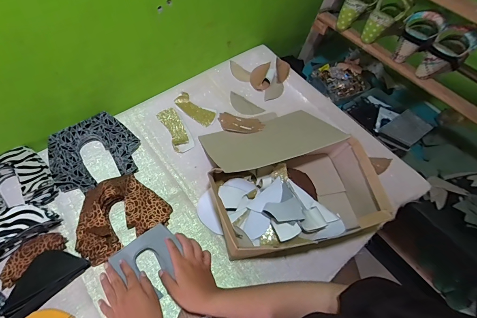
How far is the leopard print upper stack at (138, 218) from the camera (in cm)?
58.3
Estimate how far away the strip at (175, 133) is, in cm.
73.1
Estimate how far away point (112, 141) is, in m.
0.64
